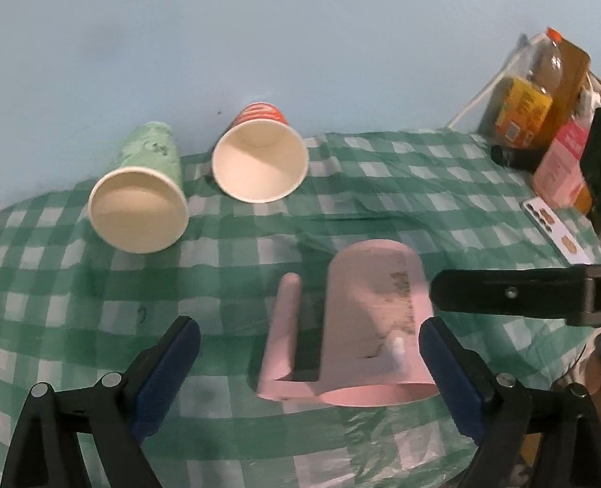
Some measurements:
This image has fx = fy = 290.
Q: Kindly provide the distance between the green paper cup at (141, 202) and the pink mug at (372, 325).
A: approx. 21.8 centimetres
Q: Quick check: how far is the red paper cup at (260, 159) from the surface at (233, 398)?
A: approx. 23.8 centimetres
Q: How far away from the viewer does the red paper cup at (260, 159) sit?
A: approx. 30.9 centimetres
Q: Depth to the green checked tablecloth at (405, 211), please.
A: approx. 29.9 centimetres
Q: Figure out whether the white phone at (557, 235) or the pink mug at (372, 325) is nearer the camera.
A: the pink mug
Q: How far away does the blue wall at (262, 12) sit from the point where this was shot?
A: approx. 23.0 centimetres
Q: please estimate depth for the surface at (178, 443)
A: approx. 14.6 centimetres
